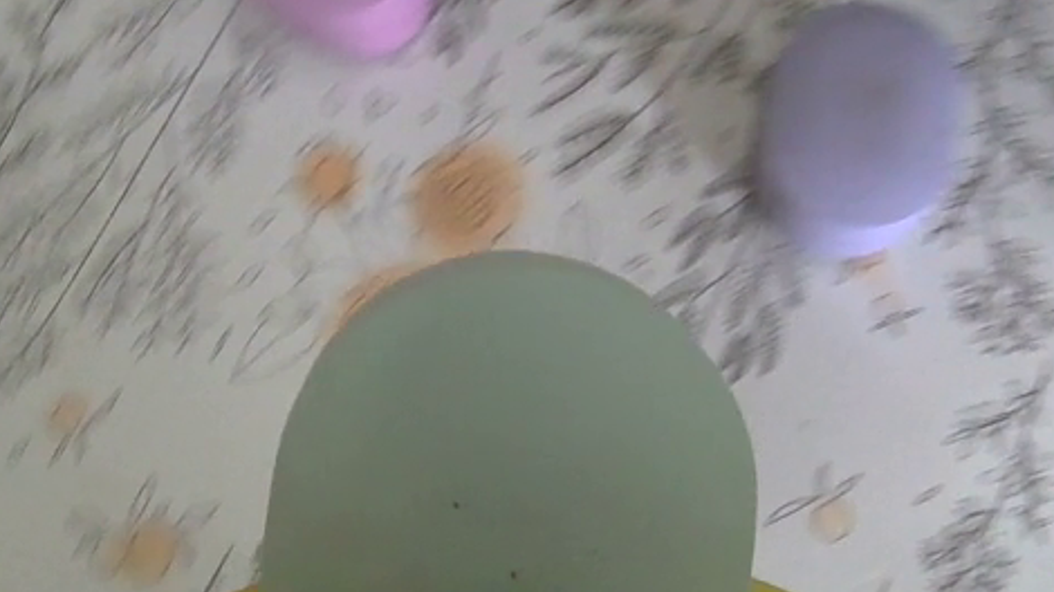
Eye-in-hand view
Q: Suppose the photo fades out column by column, beginning on the left. Is the lavender case located at (855,126) gone before the middle of the picture?
A: No
Q: To slide the lavender case located at (855,126) toward the centre of the photo, which side of it should you push on, right or left?
A: Right
